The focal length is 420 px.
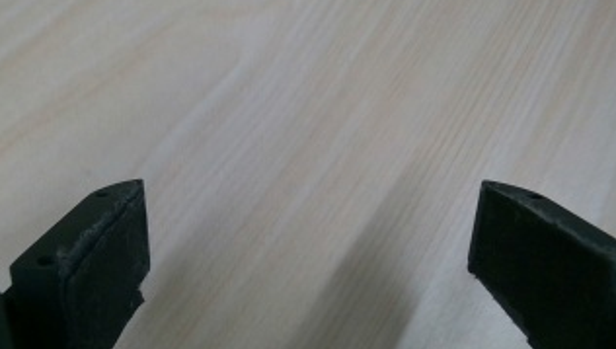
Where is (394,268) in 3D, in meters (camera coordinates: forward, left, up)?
(0.125, -0.025, -0.027)

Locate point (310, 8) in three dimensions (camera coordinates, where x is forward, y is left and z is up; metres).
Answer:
(0.158, -0.001, 0.062)

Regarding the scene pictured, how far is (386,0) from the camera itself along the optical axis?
165 mm

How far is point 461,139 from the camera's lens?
0.146 meters

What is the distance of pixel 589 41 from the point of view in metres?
0.172

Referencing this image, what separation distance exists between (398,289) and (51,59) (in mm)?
132

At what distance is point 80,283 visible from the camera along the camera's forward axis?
0.064m

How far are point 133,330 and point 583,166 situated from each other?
0.494 feet

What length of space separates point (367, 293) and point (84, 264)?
0.079 m

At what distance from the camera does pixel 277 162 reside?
13.2 cm

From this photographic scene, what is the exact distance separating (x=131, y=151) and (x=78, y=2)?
6.3cm

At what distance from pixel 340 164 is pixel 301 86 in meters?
0.031

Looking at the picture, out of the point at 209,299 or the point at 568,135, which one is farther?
the point at 568,135

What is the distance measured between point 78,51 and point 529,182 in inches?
6.10

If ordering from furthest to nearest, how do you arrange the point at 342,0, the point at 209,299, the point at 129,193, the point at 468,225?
the point at 342,0 > the point at 468,225 > the point at 209,299 > the point at 129,193

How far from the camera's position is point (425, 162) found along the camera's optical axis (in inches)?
5.53

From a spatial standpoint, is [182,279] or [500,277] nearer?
[500,277]

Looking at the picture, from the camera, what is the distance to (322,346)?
11.4 centimetres

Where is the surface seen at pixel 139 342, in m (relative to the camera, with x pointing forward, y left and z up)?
(0.106, 0.044, -0.044)

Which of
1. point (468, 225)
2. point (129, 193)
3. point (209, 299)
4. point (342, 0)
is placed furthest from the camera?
point (342, 0)

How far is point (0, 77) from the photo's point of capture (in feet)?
0.419

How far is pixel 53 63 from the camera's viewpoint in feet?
0.435

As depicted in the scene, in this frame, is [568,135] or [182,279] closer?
[182,279]
